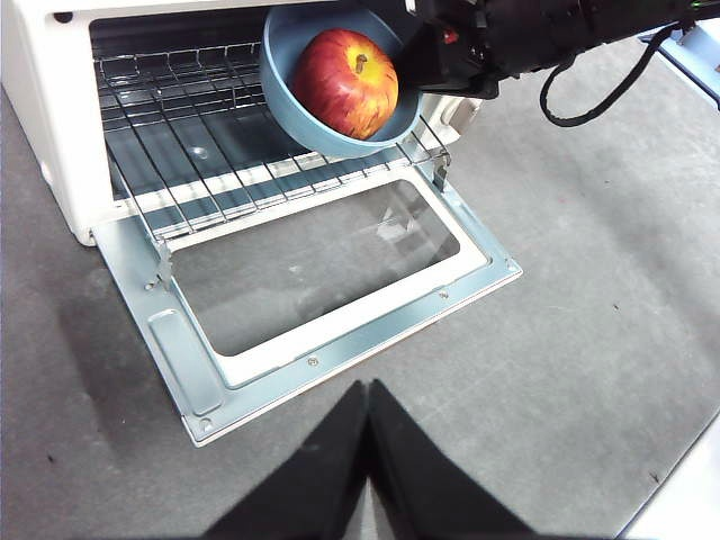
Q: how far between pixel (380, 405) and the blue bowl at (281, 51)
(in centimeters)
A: 31.6 cm.
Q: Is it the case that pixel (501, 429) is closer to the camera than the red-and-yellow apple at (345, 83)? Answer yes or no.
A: No.
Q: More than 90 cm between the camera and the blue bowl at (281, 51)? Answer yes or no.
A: No.
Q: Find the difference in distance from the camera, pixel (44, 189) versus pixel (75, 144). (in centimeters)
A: 11.8 cm.
